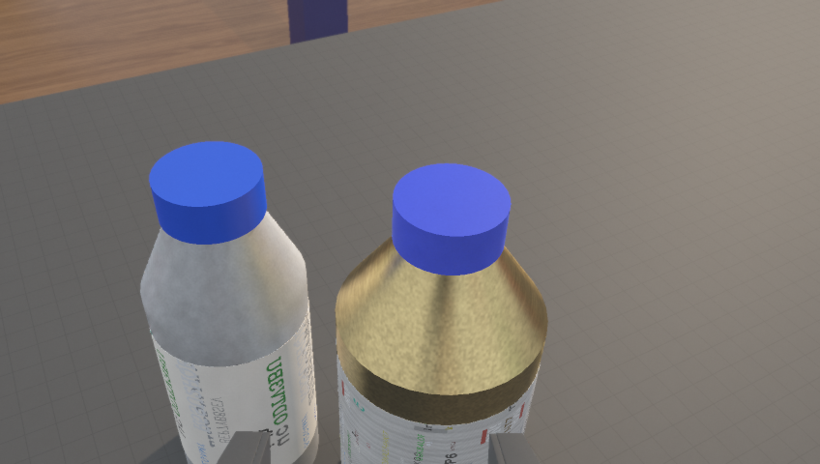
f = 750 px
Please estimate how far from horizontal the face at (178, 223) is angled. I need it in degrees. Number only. 90
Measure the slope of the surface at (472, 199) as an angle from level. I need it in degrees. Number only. 0
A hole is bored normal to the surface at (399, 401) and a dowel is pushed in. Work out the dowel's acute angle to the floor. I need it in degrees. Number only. 0
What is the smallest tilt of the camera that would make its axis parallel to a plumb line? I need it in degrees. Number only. 49
